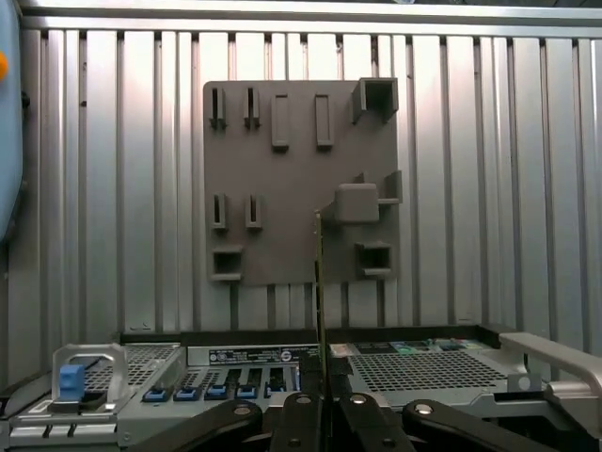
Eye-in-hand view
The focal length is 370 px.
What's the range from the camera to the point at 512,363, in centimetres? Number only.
33.4
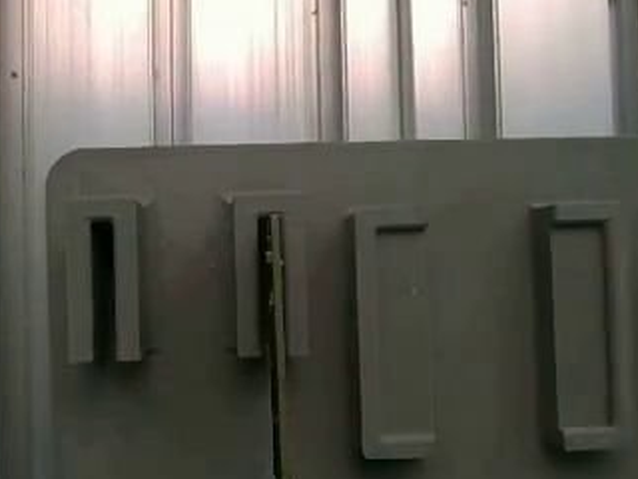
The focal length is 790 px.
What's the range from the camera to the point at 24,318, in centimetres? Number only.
19.2
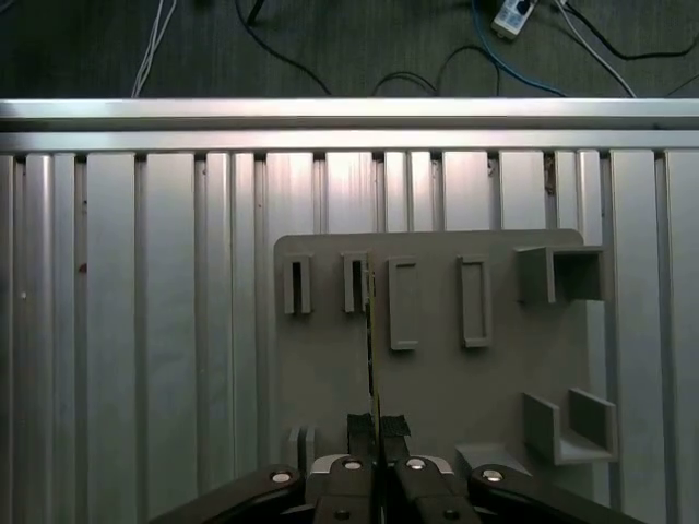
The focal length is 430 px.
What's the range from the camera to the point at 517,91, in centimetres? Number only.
117.0
